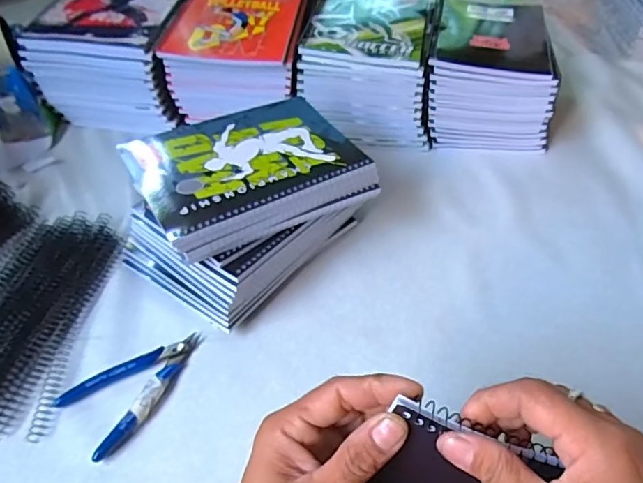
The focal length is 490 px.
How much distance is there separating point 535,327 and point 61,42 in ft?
2.072

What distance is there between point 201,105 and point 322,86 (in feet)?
0.537

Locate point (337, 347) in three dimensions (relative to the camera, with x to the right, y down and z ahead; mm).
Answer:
(17, 100, 461)

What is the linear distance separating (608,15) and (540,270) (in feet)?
2.589

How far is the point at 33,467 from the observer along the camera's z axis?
0.391 m

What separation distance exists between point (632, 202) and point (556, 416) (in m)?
0.502

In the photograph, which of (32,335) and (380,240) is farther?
(380,240)

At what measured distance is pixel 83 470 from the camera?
0.388 m

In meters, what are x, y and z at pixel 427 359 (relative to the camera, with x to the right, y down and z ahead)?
(0.100, 0.111, 0.450)

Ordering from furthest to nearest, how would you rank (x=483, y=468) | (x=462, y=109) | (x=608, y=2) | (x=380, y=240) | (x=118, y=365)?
1. (x=608, y=2)
2. (x=462, y=109)
3. (x=380, y=240)
4. (x=118, y=365)
5. (x=483, y=468)

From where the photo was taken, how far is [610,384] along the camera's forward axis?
0.422 m

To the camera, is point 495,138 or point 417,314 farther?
point 495,138

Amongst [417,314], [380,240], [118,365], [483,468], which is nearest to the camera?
[483,468]

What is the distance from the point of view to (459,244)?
1.791ft

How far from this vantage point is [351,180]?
472 millimetres

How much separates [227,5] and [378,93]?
0.806 ft

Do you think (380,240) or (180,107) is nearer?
(380,240)

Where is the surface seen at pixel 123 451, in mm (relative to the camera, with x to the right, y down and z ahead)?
(-156, 167, 398)

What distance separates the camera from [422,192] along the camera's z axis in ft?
1.988

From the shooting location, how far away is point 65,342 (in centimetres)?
47.0

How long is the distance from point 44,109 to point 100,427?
0.447 meters

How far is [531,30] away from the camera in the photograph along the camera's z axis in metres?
0.658

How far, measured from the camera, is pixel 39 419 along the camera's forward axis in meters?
0.416
